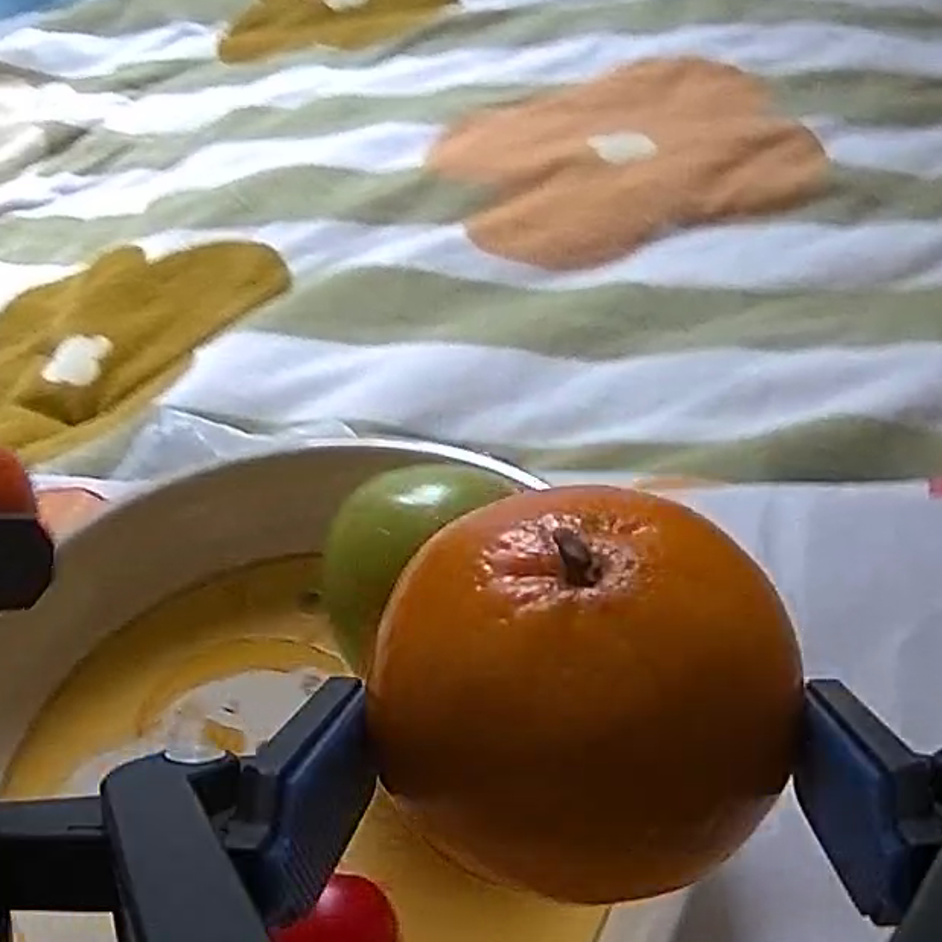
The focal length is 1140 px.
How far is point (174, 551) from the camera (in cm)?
29.3
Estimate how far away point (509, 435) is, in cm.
60.3
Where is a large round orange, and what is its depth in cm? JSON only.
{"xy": [589, 681], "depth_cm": 11.5}
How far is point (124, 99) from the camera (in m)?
1.018
